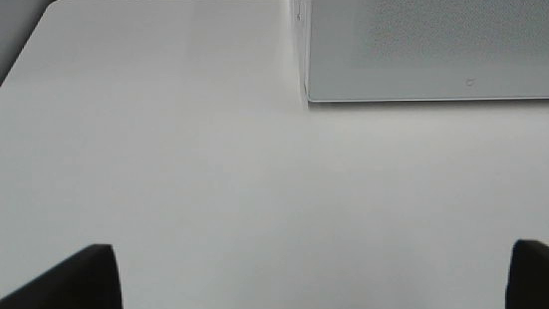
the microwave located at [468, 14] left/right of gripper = right
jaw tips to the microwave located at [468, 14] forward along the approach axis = 34.9 cm
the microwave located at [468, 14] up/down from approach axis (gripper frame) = up 3.0 cm
